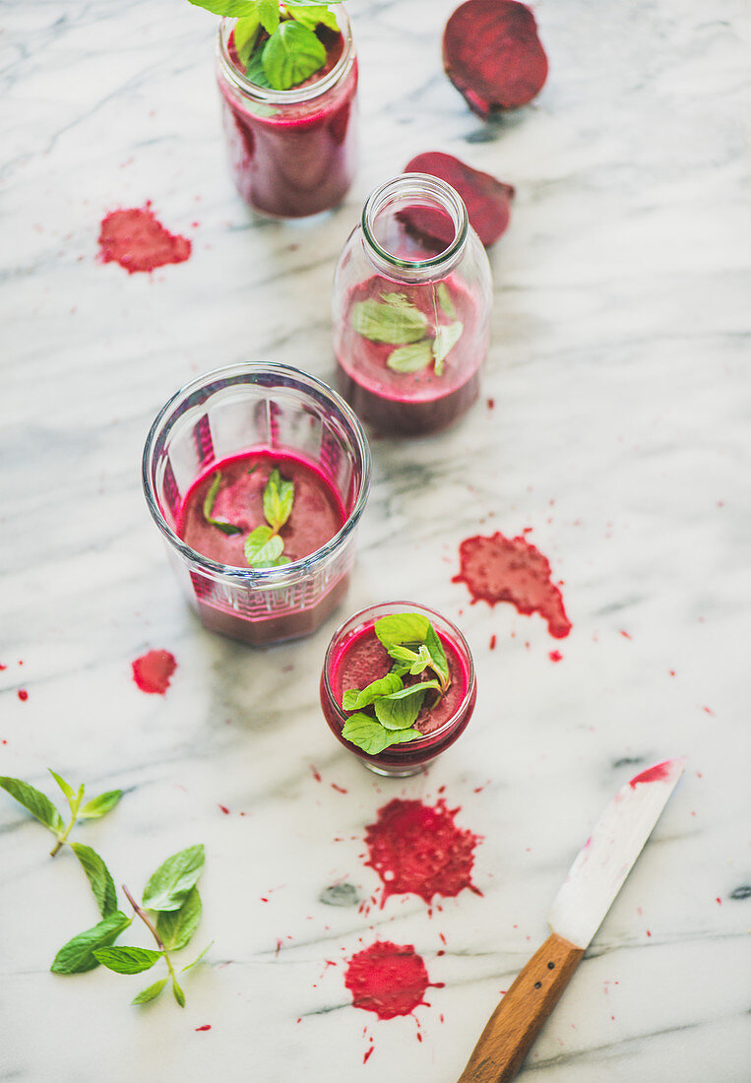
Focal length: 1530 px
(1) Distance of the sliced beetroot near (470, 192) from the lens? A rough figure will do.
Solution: Its depth is about 71 cm.
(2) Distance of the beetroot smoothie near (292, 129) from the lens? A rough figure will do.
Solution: Its depth is about 67 cm.
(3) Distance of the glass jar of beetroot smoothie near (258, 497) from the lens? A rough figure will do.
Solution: Its depth is about 67 cm.
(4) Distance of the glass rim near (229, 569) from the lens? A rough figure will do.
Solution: Its depth is about 62 cm.
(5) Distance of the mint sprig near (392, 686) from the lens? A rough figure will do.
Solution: Its depth is about 62 cm.
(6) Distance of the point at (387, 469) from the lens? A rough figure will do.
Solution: Its depth is about 71 cm.
